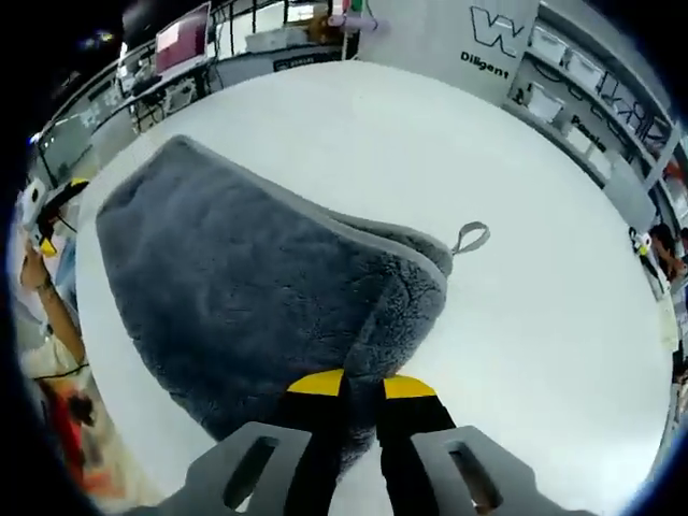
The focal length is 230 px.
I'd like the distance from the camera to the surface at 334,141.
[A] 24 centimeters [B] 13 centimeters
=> A
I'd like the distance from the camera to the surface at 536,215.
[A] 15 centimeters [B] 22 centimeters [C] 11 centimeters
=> B
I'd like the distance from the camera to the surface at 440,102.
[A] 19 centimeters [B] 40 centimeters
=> B
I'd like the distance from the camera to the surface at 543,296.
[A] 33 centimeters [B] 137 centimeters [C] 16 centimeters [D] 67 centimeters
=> C
